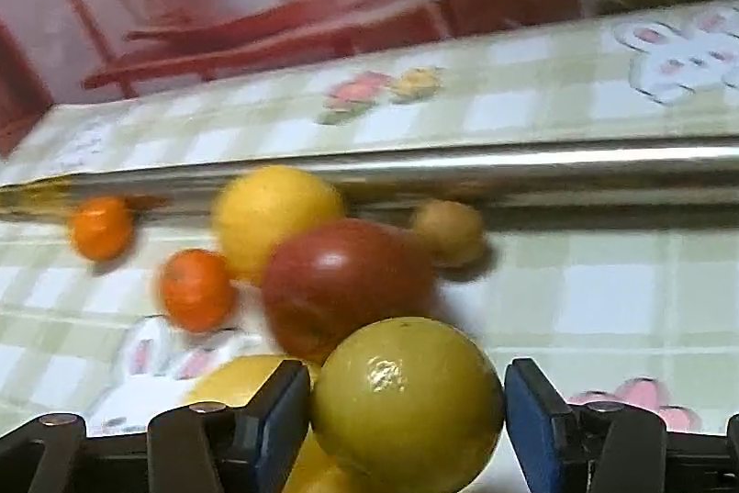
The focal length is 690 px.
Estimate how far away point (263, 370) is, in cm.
20.5
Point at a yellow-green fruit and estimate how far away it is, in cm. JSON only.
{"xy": [405, 400], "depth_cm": 12.8}
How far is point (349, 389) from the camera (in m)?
0.132
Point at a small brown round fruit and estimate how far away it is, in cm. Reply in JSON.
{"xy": [451, 230], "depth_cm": 26.3}
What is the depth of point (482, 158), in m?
0.274
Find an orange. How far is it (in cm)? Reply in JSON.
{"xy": [196, 288], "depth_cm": 28.8}
